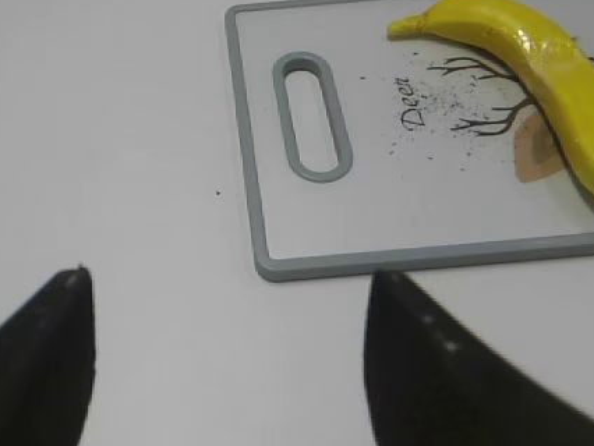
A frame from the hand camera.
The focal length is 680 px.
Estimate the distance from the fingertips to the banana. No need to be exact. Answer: 39 centimetres
